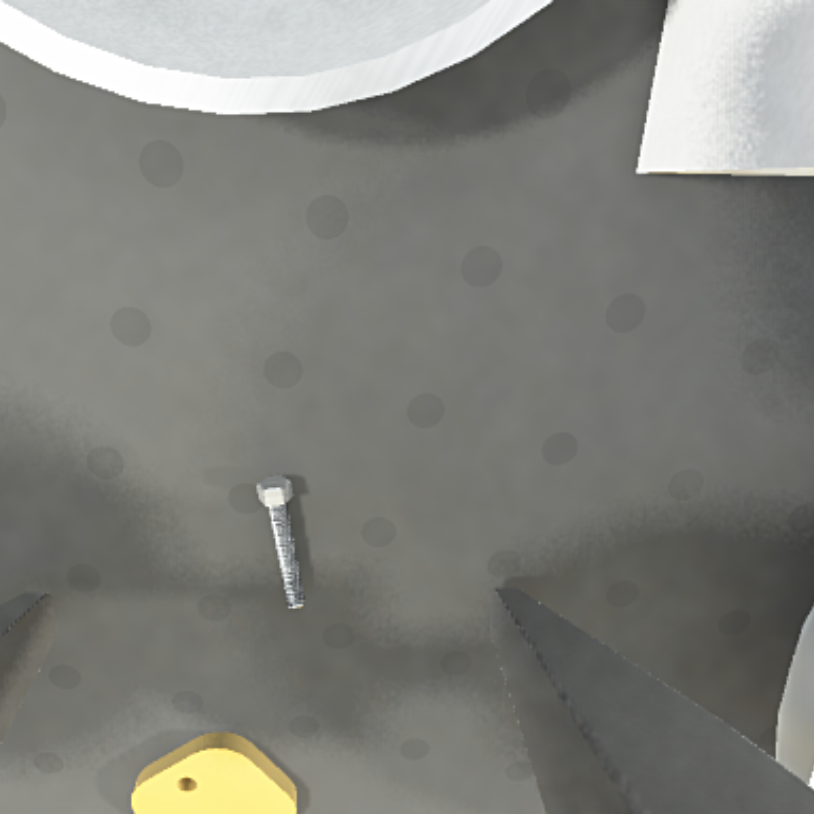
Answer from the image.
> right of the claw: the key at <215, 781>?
no
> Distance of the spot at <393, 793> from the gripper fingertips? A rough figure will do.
0.05 m
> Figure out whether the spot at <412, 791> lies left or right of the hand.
right
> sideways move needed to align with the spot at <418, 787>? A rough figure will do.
0.03 m to the right
